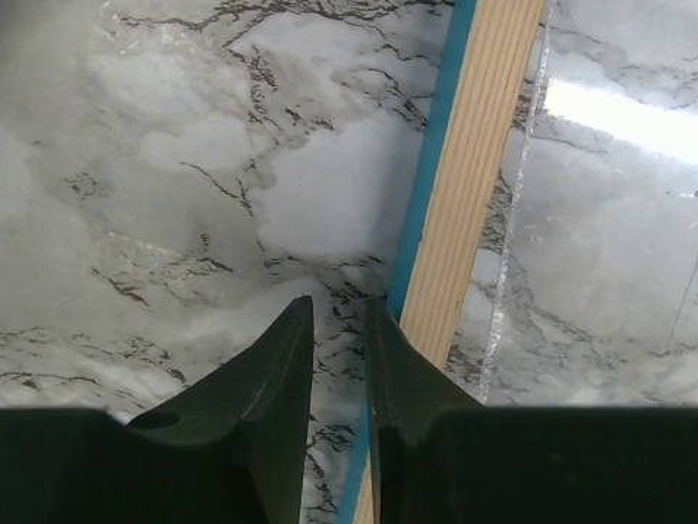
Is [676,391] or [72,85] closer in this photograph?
[72,85]

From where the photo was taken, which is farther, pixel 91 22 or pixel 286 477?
pixel 91 22

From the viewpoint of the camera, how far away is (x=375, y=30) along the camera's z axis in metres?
0.137

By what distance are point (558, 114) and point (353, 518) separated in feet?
0.435

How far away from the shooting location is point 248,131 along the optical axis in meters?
0.144

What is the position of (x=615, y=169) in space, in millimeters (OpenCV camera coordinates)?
(73, -26, 155)

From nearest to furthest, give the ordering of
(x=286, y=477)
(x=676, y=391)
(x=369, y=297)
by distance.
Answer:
(x=286, y=477) < (x=369, y=297) < (x=676, y=391)

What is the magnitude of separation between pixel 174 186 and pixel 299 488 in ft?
0.262

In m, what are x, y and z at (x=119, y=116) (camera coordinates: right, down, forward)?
(-0.056, -0.036, 0.140)

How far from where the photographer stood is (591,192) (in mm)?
157

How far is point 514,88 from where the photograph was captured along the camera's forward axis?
130mm

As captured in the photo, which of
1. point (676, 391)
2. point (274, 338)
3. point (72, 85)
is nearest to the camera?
point (274, 338)

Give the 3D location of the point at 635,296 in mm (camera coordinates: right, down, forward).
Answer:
(86, 10, 169)

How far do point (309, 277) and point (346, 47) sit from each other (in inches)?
2.40

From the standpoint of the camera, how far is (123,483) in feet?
0.130

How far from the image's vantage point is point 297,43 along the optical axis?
137 mm

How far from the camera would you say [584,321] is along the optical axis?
171 mm

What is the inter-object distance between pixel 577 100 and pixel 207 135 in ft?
0.316

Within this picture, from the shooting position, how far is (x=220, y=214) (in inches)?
5.93

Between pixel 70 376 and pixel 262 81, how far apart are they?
98 mm

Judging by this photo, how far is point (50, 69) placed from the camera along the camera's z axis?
5.31 inches

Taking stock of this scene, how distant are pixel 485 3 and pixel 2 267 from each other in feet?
0.449

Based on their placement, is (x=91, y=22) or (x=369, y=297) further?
(x=369, y=297)
